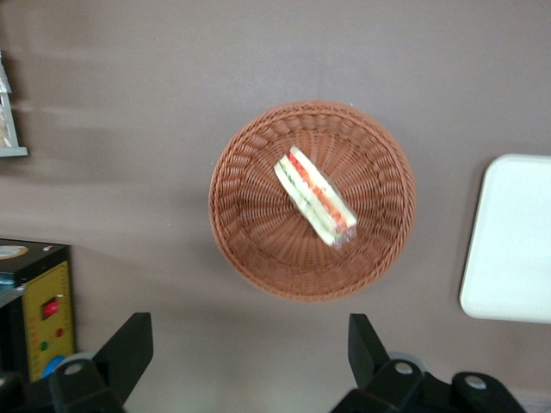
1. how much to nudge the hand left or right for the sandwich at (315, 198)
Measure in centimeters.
6.2 centimeters to the right
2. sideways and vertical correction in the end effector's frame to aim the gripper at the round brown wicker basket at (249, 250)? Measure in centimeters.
3.1 centimeters to the left, then 7.0 centimeters down
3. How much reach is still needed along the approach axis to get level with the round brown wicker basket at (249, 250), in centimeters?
Around 35.7 centimeters
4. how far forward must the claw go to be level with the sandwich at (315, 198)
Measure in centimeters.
Around 27.4 centimeters
